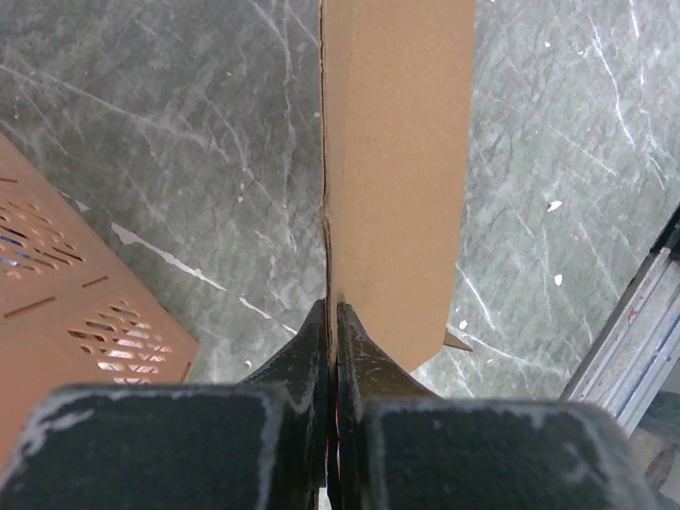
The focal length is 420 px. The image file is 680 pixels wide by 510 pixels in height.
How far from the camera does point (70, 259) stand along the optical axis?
9.83 inches

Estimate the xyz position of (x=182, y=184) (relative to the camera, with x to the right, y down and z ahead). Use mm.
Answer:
(-123, -58, 325)

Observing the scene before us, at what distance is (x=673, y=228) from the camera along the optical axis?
16.62 inches

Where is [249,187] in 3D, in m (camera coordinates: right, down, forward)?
(-0.072, -0.057, 0.335)

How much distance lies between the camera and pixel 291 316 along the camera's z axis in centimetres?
35.1

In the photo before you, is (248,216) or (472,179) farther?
(472,179)

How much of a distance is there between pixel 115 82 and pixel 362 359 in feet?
1.044

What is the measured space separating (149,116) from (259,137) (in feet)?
0.276

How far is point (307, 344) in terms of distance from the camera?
99 mm

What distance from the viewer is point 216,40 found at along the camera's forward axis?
0.320 meters

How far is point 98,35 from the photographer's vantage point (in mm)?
304

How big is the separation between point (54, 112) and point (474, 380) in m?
0.414

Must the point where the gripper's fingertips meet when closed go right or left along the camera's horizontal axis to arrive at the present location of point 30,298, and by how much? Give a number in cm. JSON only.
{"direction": "left", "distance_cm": 14.1}

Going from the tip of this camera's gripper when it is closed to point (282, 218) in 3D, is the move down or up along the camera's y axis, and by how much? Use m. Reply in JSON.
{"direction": "up", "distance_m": 0.051}

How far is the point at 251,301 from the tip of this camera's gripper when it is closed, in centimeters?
20.8

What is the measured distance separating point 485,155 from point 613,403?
291 millimetres

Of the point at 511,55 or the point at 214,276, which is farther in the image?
the point at 511,55

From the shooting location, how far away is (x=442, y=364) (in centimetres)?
38.3

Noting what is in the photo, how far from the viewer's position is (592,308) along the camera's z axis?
1.343ft

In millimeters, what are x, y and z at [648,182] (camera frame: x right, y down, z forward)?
(308, -75, 409)

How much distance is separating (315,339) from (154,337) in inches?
8.34

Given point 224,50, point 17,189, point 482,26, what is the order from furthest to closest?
point 482,26, point 224,50, point 17,189

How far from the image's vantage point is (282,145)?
0.337m

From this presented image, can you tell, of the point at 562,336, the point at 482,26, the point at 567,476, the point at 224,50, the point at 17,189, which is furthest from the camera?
the point at 562,336

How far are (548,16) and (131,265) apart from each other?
420 millimetres

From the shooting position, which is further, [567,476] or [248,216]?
[248,216]

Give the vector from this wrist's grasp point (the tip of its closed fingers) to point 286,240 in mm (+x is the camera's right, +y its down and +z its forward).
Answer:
(-45, -33, 195)
